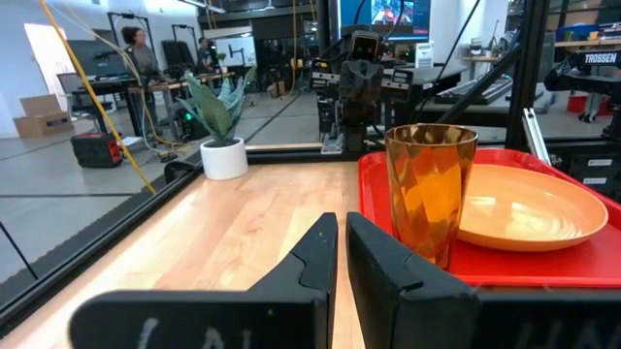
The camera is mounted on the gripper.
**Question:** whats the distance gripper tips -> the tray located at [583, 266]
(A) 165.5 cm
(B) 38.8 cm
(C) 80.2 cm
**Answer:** B

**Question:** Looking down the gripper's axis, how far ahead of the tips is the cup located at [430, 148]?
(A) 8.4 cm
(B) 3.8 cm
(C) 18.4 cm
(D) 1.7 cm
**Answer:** C

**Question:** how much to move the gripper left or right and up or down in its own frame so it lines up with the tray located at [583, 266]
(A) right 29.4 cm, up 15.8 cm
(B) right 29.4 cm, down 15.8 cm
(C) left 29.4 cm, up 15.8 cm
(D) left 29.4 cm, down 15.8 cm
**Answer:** B

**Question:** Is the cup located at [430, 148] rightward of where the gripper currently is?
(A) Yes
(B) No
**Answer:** A

